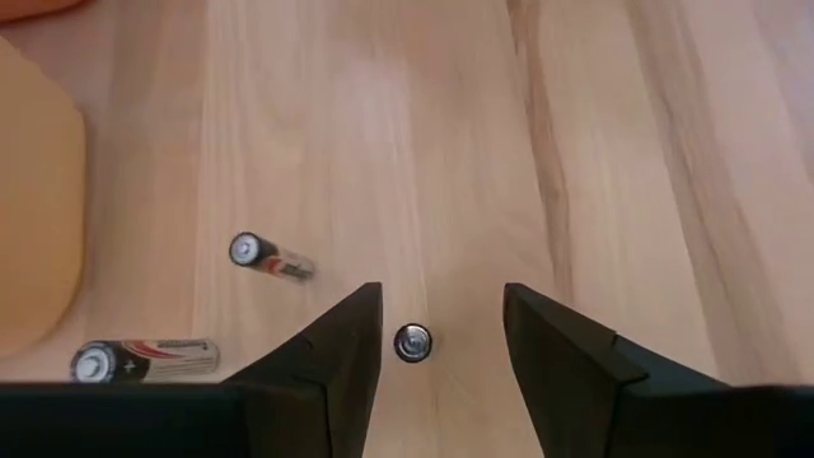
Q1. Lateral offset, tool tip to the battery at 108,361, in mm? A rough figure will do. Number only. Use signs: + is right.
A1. -90

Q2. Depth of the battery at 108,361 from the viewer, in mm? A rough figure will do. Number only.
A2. 108

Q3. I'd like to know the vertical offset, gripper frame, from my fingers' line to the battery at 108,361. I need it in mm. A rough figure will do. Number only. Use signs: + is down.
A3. 14

